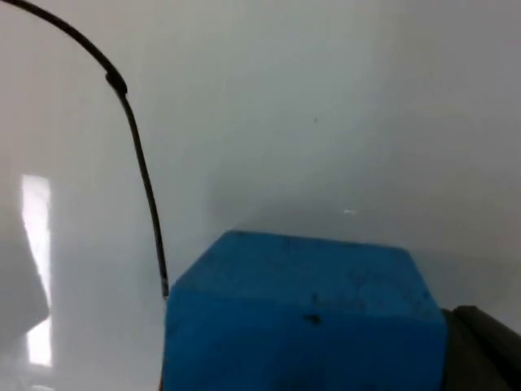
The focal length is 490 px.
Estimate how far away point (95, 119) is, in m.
0.146
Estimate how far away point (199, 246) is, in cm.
14.7
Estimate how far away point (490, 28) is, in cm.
12.7
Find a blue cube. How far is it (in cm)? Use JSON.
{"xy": [273, 311], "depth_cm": 9.3}
